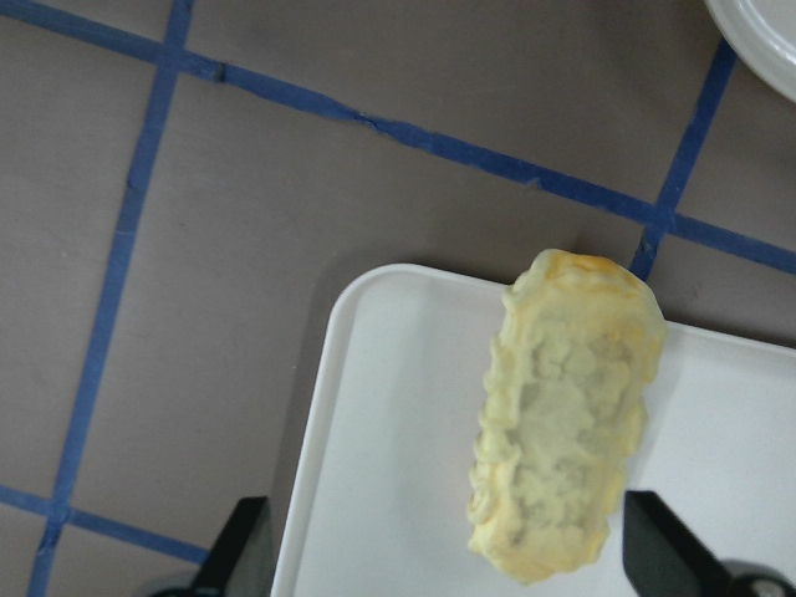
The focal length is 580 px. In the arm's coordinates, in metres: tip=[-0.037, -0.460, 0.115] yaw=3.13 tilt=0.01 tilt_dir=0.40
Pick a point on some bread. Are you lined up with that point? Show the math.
Bread: pixel (578, 342)
Where the gripper would land: (428, 386)
Error right in the image ≈ 0.060 m
Error up in the image ≈ 0.031 m
Image right, in the arm's axes = (cos(yaw), sin(yaw)) = (cos(3.13), sin(3.13)) = (-1.000, 0.012)
Image up, in the arm's axes = (-sin(yaw), cos(yaw)) = (-0.012, -1.000)
Move = error right * image right + error up * image up = 0.060 * (-1.000, 0.012) + 0.031 * (-0.012, -1.000) = (-0.060, -0.030) m
Goal = tip + move = (-0.037, -0.460) + (-0.060, -0.030) = (-0.097, -0.490) m
Distance to move = sqrt((-0.060)^2 + (-0.030)^2) = 0.067 m
Lined up (within 0.02 m)? 0.067 >= 0.02, so no
